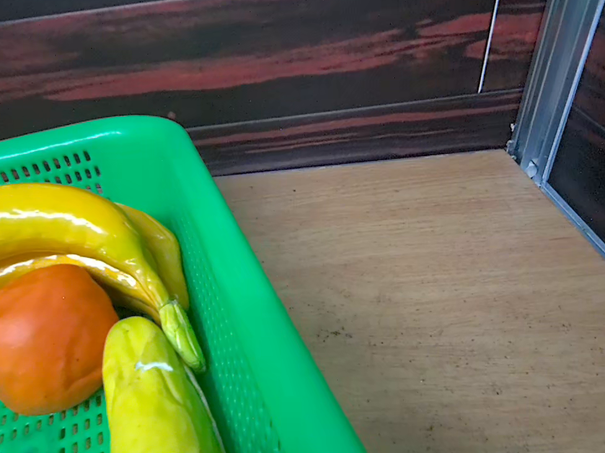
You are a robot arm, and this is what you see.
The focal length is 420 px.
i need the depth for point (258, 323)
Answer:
~5.6 inches.
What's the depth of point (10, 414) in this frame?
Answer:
~8.2 inches.
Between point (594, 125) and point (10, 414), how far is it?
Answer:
~19.0 inches.
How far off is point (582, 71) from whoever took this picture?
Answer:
~15.9 inches.
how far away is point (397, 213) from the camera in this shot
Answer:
~14.3 inches.
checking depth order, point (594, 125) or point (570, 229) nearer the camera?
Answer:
Point (570, 229).
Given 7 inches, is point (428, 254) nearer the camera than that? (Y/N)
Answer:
N.
